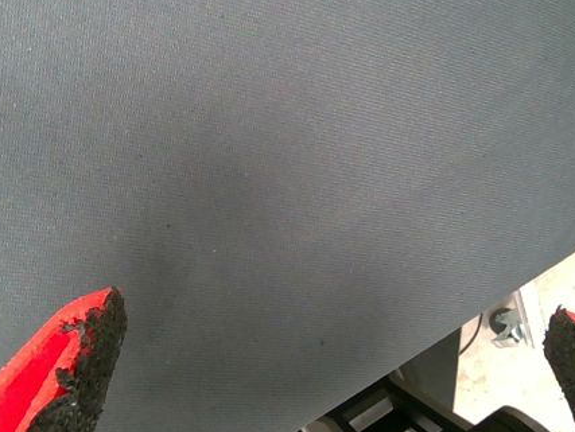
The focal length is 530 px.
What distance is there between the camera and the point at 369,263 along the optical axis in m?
0.20

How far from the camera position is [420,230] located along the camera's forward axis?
20.1 cm

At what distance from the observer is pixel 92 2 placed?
14.8cm

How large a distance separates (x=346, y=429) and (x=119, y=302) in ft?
1.99

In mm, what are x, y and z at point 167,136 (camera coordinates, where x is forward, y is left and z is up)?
(163, 37, 25)

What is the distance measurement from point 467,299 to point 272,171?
0.10 meters

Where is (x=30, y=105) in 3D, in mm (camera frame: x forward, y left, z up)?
(148, 74, 32)

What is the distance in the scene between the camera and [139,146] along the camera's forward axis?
161 millimetres

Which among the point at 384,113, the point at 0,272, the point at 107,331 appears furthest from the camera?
the point at 384,113

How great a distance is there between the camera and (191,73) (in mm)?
161

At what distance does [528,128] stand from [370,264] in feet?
0.28

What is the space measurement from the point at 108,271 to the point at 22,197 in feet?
0.11

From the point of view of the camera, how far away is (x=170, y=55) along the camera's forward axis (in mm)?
158

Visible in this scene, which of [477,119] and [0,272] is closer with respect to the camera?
[0,272]

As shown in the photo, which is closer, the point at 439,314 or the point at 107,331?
the point at 107,331

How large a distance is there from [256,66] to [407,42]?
0.186ft

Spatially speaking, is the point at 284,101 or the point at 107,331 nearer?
the point at 107,331

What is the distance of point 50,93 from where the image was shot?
15.0cm

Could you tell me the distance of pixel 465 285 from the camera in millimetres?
213

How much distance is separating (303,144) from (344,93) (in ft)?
0.07

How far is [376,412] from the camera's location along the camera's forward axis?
0.74m

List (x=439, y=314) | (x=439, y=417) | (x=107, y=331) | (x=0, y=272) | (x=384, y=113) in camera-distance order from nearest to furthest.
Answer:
(x=107, y=331), (x=0, y=272), (x=384, y=113), (x=439, y=314), (x=439, y=417)

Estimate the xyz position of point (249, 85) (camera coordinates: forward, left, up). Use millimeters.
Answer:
(168, 12, 42)
